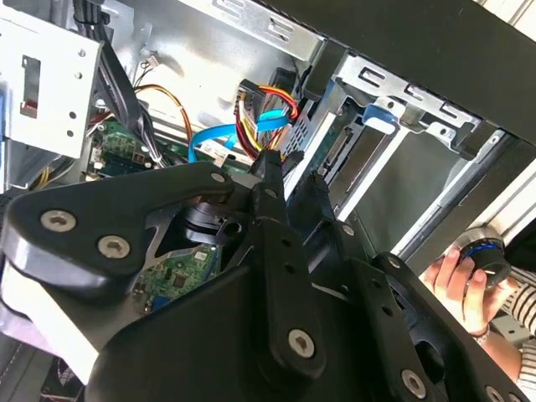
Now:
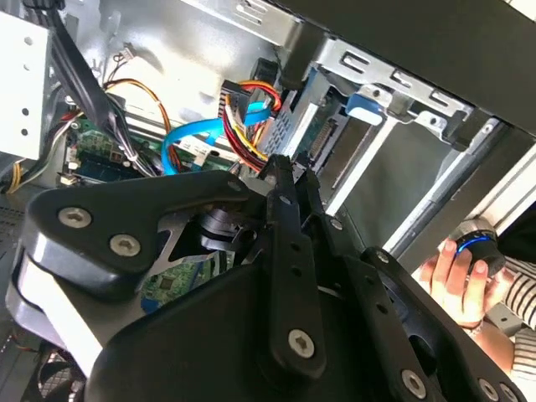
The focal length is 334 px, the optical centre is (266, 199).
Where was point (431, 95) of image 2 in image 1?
[442, 107]
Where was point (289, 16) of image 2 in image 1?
[314, 34]
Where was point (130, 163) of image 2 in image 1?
[151, 164]
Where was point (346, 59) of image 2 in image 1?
[364, 74]
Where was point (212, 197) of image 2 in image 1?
moved
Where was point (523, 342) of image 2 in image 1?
[530, 352]
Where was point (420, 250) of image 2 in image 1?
[428, 253]
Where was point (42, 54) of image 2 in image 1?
[92, 64]
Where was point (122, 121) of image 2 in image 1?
[149, 124]
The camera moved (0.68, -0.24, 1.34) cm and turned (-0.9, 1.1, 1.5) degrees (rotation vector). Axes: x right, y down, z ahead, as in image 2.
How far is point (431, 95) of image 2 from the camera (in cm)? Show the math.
Match in image 1: (442, 107)
Lens distortion: small
Without the rotation = (442, 107) rotated by (0.9, -1.1, -1.5) degrees = (432, 98)
Shift in y = 98 - 95 = 3 px, too small to triangulate
Estimated depth ≈ 14.7 cm
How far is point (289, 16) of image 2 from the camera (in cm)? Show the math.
Match in image 1: (314, 34)
Lens distortion: small
Without the rotation = (314, 34) rotated by (0.9, -1.1, -1.5) degrees = (303, 27)
Shift in x = 303 - 289 = 14 px
Pixels from centre = 303 - 266 = 37 px
Depth = (focal length × move right - pixels from centre × move ahead) / shift = (334 × 0.68 - 37 × 1.34) / 14 = (227.12 - 49.58) / 14 = 177.54 / 14 = 12.7 cm
